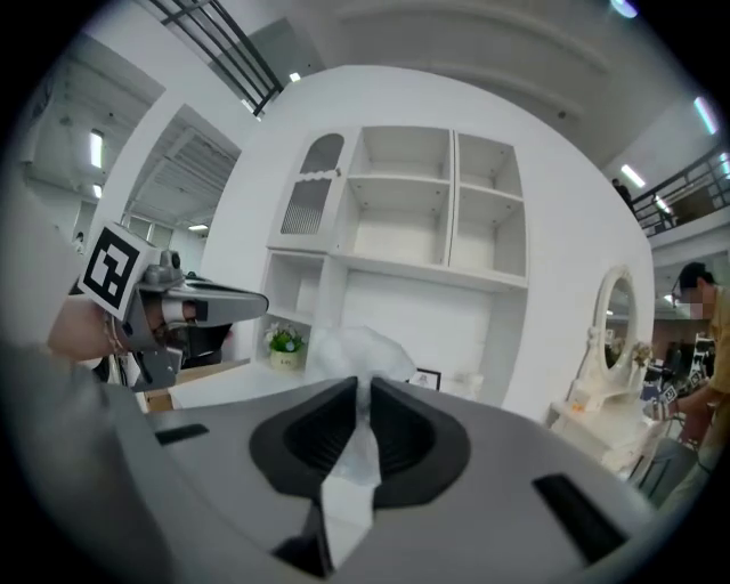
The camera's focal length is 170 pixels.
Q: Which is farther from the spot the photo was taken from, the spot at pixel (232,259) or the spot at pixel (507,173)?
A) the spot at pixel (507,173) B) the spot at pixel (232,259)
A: B
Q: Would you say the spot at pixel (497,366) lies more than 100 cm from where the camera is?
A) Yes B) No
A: B
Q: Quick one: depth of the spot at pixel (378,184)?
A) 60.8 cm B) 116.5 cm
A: A
